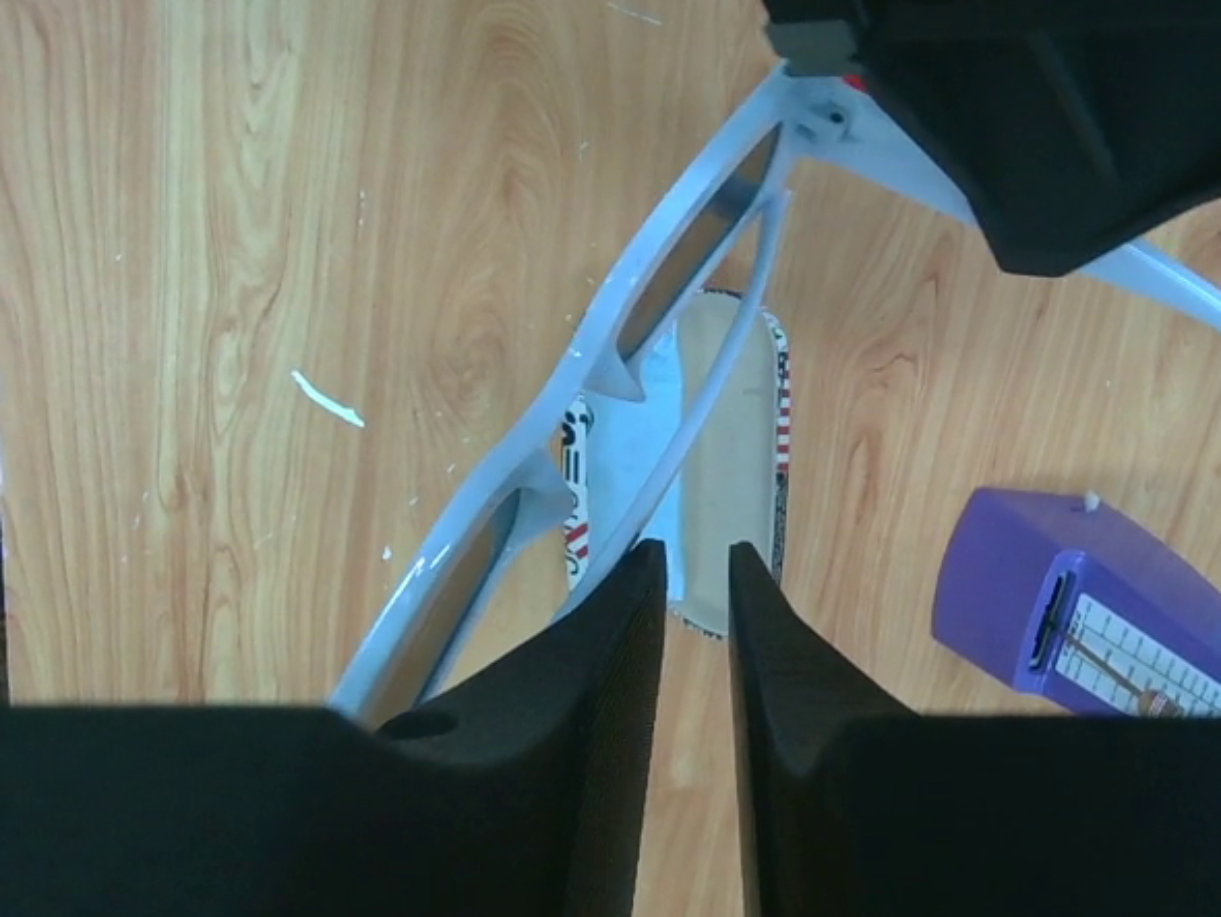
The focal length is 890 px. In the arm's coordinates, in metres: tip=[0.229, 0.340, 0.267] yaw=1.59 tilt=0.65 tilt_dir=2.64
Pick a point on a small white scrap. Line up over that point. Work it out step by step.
Small white scrap: at (301, 379)
Where the gripper would land: (502, 318)
Gap right in the picture ~ -0.080 m
Gap up in the picture ~ -0.020 m
Picture right, in the arm's axes = (cos(yaw), sin(yaw)) = (cos(1.59), sin(1.59)) = (-0.019, 1.000)
Picture up, in the arm's axes = (-sin(yaw), cos(yaw)) = (-1.000, -0.019)
Move = gap right * picture right + gap up * picture up = -0.080 * (-0.019, 1.000) + (-0.020) * (-1.000, -0.019) = (0.022, -0.080) m
Target = tip + move = (0.229, 0.340) + (0.022, -0.080) = (0.251, 0.260) m
Length of the move = sqrt(0.022**2 + (-0.080)**2) = 0.083 m
Lined up to begin with (within 0.02 m)? 0.083 >= 0.02, so no
